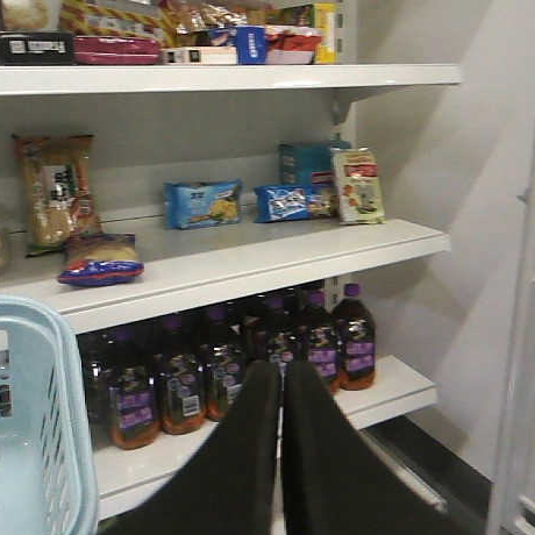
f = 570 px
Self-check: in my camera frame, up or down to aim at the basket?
down
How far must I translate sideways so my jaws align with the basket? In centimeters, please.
19.7 centimeters left
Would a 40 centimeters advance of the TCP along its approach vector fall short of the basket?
nope
